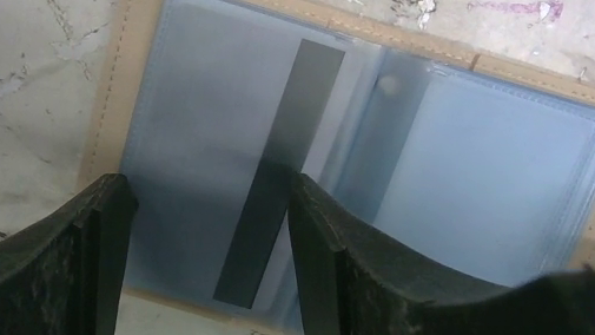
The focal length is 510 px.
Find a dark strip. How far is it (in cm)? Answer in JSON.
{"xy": [317, 58], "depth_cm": 14.8}
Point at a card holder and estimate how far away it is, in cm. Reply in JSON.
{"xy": [477, 153], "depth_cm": 15.0}
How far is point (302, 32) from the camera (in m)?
0.147
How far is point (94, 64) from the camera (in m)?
0.152
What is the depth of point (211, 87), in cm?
15.1
